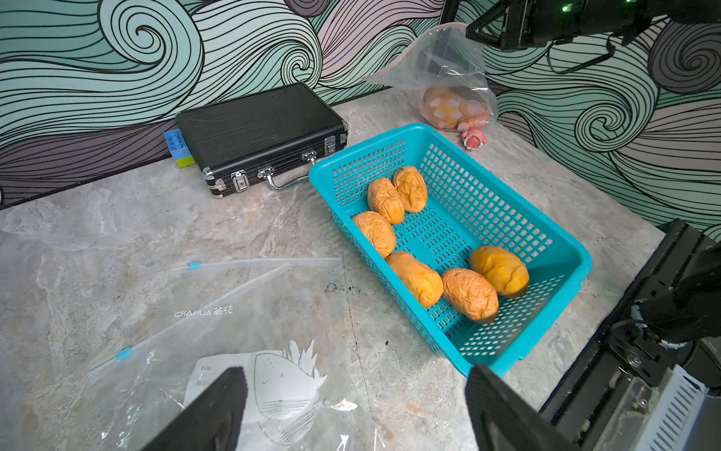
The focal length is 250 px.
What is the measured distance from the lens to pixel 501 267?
0.374m

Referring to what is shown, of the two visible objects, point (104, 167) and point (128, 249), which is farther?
point (104, 167)

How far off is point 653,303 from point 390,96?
2.280 ft

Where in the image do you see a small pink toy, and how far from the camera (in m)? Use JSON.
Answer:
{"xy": [474, 138], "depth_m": 0.616}

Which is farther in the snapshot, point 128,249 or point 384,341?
point 128,249

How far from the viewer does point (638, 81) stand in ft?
1.694

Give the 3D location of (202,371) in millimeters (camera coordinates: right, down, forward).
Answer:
(-199, 170, 327)

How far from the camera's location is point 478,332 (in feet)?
1.158

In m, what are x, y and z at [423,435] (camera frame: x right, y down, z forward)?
(0.083, 0.237, 0.311)

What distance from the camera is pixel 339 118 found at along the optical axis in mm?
548

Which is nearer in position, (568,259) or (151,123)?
(568,259)

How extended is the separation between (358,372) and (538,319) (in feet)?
0.752

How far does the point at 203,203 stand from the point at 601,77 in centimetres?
87.4

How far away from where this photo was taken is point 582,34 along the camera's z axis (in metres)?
0.311

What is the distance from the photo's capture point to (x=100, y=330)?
1.132 feet

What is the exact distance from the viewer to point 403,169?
0.484 metres

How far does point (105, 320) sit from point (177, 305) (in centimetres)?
9.2

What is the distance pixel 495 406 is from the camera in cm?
7.7
